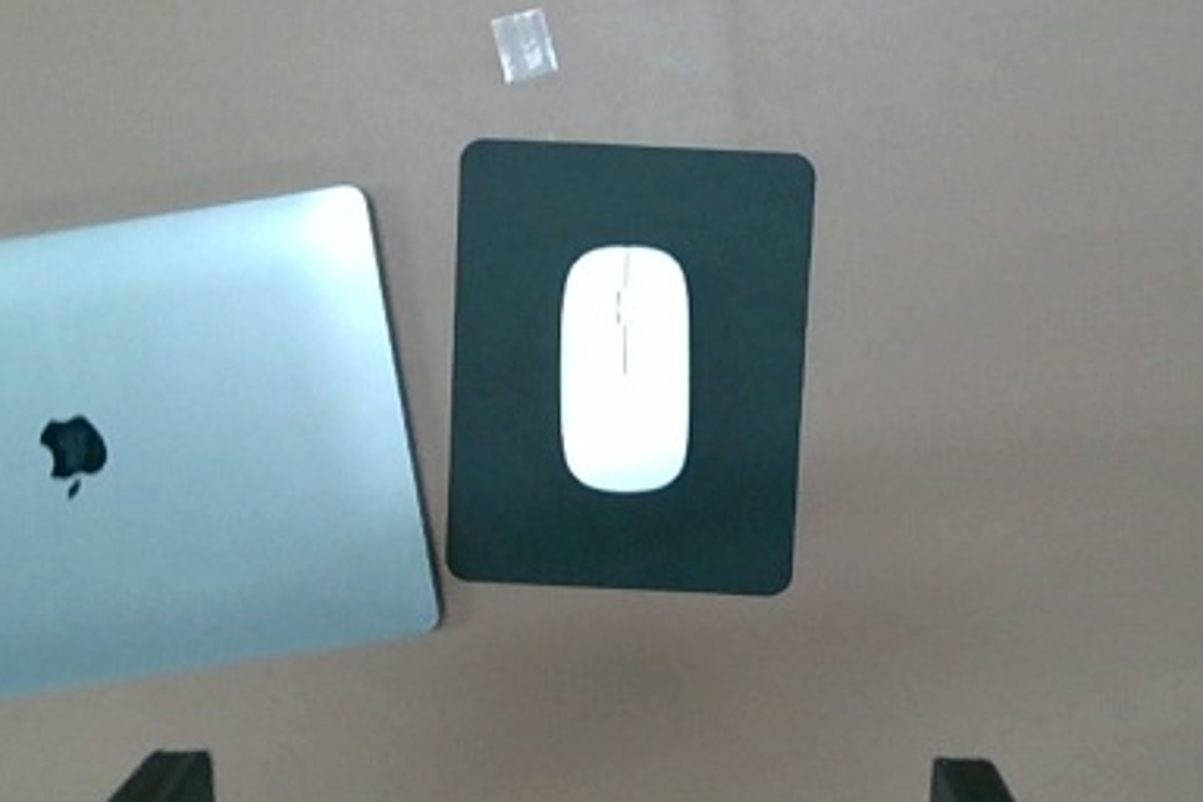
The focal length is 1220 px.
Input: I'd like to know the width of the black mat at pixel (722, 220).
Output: 16.1 centimeters
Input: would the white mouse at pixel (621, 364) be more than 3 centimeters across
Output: yes
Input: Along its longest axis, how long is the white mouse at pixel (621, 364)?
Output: 11.4 centimeters
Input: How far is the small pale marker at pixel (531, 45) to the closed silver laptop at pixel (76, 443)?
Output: 27.8 centimeters
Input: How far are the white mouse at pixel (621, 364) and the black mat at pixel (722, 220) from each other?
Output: 8.1 centimeters
